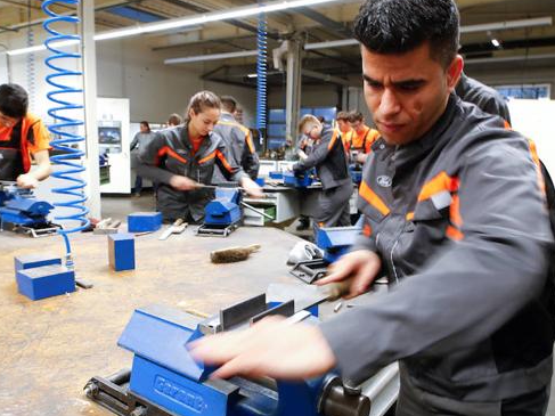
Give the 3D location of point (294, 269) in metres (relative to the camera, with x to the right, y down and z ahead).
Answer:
(0.06, 0.23, 1.68)

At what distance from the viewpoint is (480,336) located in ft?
1.54

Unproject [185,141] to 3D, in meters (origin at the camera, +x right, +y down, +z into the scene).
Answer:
(-0.57, -0.41, 2.70)

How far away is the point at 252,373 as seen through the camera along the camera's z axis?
478 millimetres

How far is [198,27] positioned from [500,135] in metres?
8.77

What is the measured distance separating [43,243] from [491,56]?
1027 centimetres

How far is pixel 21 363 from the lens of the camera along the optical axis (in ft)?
3.10

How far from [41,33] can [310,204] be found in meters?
6.15

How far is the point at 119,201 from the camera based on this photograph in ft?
27.1

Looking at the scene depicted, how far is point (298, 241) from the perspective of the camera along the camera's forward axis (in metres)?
2.17

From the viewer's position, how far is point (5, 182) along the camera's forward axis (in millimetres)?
2308

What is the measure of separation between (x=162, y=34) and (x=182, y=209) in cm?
810

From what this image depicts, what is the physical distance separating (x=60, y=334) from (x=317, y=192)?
4.08m

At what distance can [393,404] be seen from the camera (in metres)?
1.09

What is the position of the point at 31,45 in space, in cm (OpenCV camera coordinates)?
(-436, -289, 765)

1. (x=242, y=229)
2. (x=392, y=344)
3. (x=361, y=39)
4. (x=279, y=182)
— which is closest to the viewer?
(x=392, y=344)

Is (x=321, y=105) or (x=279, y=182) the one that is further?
(x=321, y=105)

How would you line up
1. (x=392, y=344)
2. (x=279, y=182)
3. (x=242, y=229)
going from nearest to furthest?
1. (x=392, y=344)
2. (x=242, y=229)
3. (x=279, y=182)

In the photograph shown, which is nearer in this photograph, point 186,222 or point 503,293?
point 503,293

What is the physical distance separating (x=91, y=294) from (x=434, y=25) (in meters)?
1.23

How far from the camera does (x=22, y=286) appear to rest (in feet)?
4.43

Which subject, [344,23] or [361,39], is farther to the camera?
[344,23]

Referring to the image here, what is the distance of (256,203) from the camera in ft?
14.6
